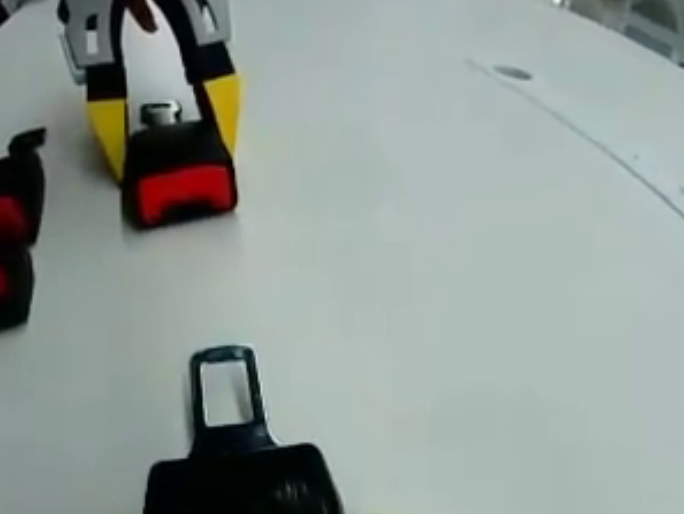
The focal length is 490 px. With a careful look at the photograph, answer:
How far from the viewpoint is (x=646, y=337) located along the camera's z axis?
192 mm

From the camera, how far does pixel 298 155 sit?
28.1 cm

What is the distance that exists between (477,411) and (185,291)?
0.398 ft

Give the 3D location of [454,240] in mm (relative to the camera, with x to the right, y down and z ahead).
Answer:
(54, -8, 228)

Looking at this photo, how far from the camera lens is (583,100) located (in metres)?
0.429

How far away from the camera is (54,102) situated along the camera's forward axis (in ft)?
1.169

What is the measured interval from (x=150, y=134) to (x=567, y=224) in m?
0.230

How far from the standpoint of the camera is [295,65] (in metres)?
0.412

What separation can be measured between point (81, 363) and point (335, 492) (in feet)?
0.350

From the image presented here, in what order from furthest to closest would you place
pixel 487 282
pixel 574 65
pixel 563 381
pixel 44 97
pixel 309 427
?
1. pixel 574 65
2. pixel 44 97
3. pixel 487 282
4. pixel 563 381
5. pixel 309 427

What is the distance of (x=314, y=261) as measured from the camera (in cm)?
20.8

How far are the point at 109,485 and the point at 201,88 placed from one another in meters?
0.214

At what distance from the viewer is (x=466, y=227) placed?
0.780ft

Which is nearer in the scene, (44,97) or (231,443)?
(231,443)

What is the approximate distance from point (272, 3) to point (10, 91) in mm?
412

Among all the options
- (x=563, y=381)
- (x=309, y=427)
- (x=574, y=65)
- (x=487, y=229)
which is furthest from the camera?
(x=574, y=65)

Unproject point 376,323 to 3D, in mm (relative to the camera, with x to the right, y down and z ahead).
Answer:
(13, 25, 184)

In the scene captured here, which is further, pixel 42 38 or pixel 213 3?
pixel 42 38

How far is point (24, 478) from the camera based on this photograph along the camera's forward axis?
11.7 cm

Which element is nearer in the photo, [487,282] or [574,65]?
[487,282]

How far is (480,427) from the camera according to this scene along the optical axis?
5.98 inches

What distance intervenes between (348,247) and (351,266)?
1.3cm

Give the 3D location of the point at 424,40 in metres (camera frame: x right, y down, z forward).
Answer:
(0.105, -0.248, 0.519)
